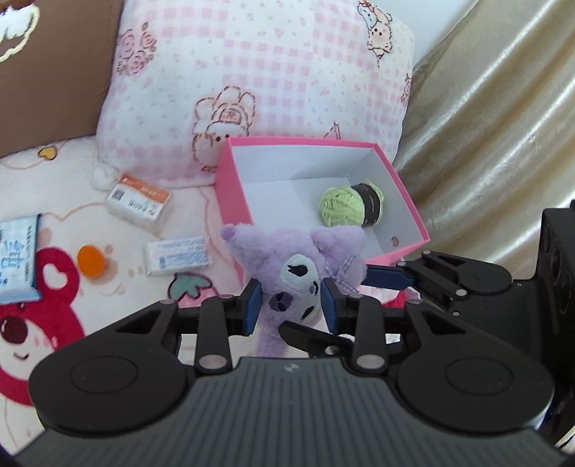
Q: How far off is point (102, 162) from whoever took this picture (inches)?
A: Its depth is about 13 in.
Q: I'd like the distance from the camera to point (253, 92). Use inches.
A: I'd say 15 in.
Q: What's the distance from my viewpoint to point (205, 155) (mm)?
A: It's roughly 373 mm from the lens.
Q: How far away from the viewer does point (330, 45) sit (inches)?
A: Depth: 15 in.
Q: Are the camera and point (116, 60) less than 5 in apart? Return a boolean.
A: False
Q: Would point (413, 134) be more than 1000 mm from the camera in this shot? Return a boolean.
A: False
